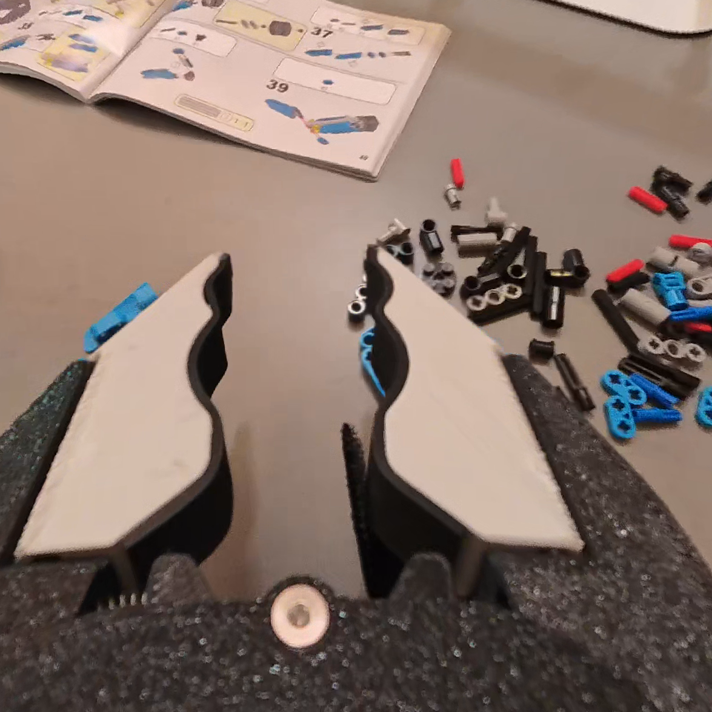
Out of the spot at pixel (x=608, y=22) and the spot at pixel (x=68, y=279), which is closer in?
the spot at pixel (x=68, y=279)
More than 10 cm between the camera and the open instruction booklet at (x=165, y=49)? (Y/N)
Y
Does the spot at pixel (x=675, y=31) appear deeper in the image than the spot at pixel (x=21, y=214)? (Y/N)
Y
From the viewpoint of this shot, is the spot at pixel (x=588, y=523) under 3.7 cm away? (Y/N)
N
What's the distance from my viewpoint to the spot at pixel (x=298, y=25)? (in centimeters)
27.9 cm
So how far away from us is the spot at pixel (x=505, y=107) in this picture? (in centimeters)
25.7 cm
Measure how far the open instruction booklet at (x=165, y=49) and the spot at pixel (x=505, y=107) are from each other. (in centimeters)
19.8 cm
